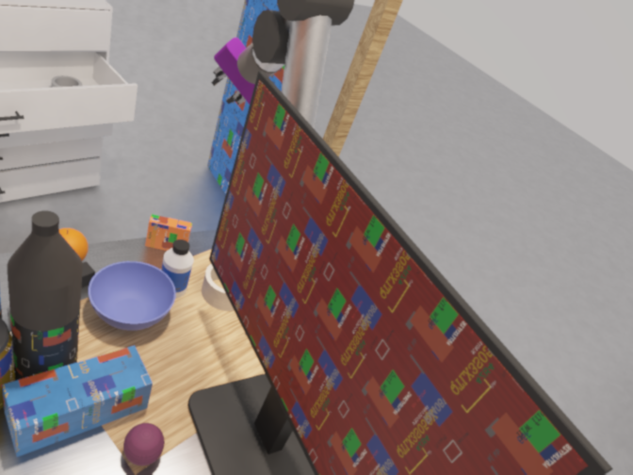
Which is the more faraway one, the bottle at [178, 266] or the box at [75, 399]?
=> The bottle.
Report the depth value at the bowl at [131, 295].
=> 0.92 metres.
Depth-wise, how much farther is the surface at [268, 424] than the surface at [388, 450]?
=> 0.24 metres.
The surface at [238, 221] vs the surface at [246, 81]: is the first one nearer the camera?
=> Yes.
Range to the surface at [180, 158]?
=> 2.44 metres.
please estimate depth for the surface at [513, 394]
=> 0.40 metres.
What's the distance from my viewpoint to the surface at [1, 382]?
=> 0.66 metres.
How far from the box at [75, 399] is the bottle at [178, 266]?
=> 0.30 metres.
